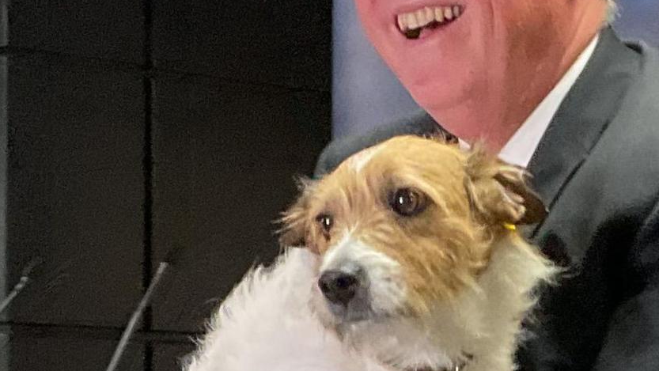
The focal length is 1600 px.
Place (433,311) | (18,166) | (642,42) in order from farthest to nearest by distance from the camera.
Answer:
(18,166)
(642,42)
(433,311)

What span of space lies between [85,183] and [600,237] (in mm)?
3391

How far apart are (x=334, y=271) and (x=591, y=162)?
0.25 m

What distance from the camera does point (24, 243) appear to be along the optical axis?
4.33 m

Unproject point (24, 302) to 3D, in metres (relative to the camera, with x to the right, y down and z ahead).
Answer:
(-0.81, 0.31, 4.32)

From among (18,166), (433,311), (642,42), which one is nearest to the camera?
(433,311)

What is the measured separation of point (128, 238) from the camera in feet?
14.8

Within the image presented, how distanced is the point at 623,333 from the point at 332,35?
3621mm

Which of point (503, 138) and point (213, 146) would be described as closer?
point (503, 138)

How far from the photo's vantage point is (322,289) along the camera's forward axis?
43.9 inches

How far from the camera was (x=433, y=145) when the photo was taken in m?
1.18

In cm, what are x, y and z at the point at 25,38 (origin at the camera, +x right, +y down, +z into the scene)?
(-82, -40, 438)

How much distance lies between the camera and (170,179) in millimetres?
4614

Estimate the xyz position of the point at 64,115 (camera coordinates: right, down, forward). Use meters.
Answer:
(-0.72, -0.19, 4.44)

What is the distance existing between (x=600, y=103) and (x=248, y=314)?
0.33 meters

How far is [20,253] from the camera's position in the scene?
4.32 metres

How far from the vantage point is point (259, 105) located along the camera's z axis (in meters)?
4.81

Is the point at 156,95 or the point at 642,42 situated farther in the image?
the point at 156,95

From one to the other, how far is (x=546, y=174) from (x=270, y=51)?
11.9 ft

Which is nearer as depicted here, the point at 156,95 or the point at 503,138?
the point at 503,138

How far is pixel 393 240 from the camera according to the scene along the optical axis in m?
1.12

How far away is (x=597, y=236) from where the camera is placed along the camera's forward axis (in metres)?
1.19

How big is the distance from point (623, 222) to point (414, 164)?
168 mm
